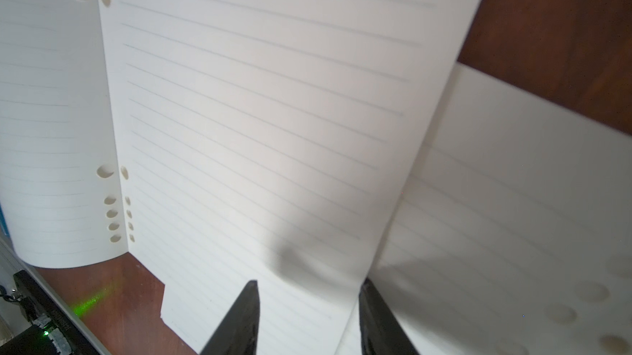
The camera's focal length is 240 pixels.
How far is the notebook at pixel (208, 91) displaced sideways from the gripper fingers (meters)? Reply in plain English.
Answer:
To be in line with the notebook at pixel (208, 91), the fingertips should slide 0.042 m left.
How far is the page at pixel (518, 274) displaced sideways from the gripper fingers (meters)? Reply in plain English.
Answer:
To be in line with the page at pixel (518, 274), the fingertips should slide 0.061 m right.
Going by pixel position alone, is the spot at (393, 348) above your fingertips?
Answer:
No.
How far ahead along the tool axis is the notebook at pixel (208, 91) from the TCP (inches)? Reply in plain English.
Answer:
Ignoring sideways offset, the notebook at pixel (208, 91) is ahead of the fingertips along the approach axis by 1.3 in.
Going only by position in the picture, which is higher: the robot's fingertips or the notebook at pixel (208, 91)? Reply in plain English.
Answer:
The notebook at pixel (208, 91) is higher in the picture.
